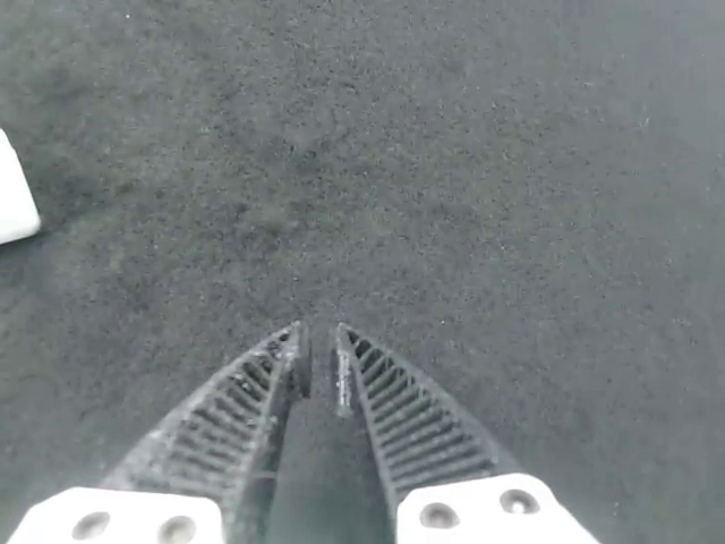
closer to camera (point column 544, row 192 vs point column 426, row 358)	point column 426, row 358
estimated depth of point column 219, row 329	6.4 inches
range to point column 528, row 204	8.3 inches
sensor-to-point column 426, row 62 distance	8.9 inches
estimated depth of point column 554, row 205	8.4 inches
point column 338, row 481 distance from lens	6.1 inches
